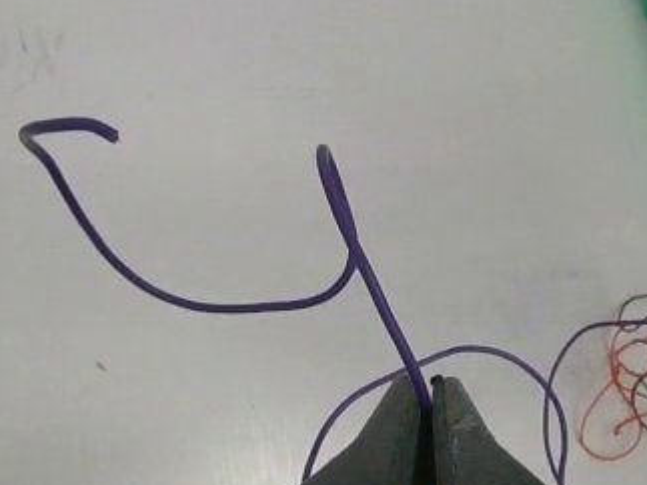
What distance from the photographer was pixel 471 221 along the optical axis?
0.540m

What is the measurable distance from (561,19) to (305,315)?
12.47 inches

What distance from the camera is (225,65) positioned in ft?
1.757

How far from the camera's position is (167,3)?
1.773 feet

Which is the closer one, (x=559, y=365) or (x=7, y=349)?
(x=7, y=349)

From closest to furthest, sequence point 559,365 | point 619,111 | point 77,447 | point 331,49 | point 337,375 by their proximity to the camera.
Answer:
point 77,447 < point 337,375 < point 559,365 < point 331,49 < point 619,111

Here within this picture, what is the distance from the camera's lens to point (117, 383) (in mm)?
461

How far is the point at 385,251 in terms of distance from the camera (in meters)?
0.519

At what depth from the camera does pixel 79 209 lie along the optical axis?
1.581 ft

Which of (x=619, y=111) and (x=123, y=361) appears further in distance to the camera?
(x=619, y=111)

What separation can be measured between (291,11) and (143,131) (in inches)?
5.33

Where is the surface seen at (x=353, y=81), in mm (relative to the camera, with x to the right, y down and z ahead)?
(22, -110, 553)

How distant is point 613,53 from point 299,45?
0.827 feet

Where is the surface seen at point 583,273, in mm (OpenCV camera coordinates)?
(187, 22, 546)

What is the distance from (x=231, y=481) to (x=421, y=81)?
11.85 inches

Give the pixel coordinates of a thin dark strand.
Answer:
(387, 319)

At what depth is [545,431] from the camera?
0.504 meters

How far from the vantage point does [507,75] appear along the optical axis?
58.2 centimetres
